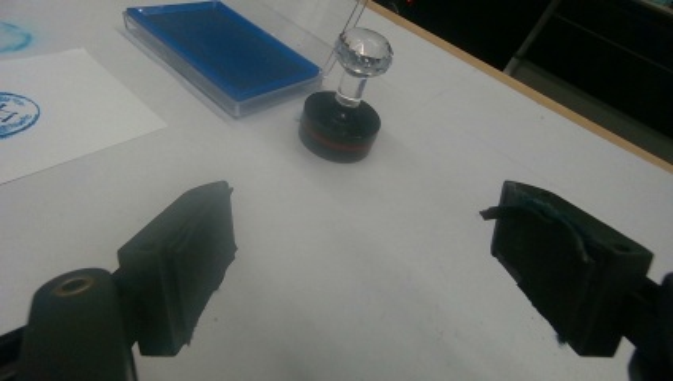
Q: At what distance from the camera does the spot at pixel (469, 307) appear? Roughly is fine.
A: ~0.18 meters
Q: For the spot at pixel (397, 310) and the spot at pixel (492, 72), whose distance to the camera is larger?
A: The spot at pixel (492, 72)
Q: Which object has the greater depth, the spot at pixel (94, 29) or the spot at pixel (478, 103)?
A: The spot at pixel (478, 103)
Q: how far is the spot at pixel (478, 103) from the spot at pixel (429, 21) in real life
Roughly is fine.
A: ~1.73 meters
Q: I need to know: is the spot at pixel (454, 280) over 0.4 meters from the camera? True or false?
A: False
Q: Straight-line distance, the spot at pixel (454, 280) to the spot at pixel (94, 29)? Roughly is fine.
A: ~0.31 meters
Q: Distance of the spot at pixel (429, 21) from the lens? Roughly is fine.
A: ~1.83 meters
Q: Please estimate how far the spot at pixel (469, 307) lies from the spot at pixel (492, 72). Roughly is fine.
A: ~0.41 meters
